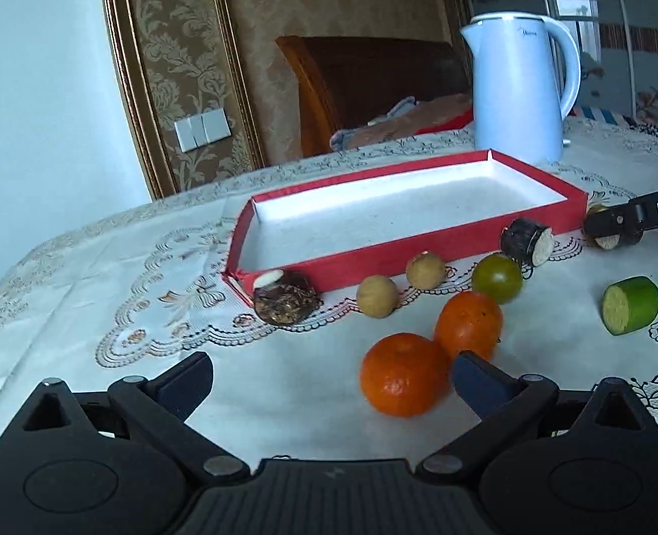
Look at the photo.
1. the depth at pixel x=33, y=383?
239 millimetres.
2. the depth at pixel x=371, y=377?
171 millimetres.
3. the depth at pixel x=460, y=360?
121 millimetres.
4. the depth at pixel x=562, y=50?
453 millimetres.
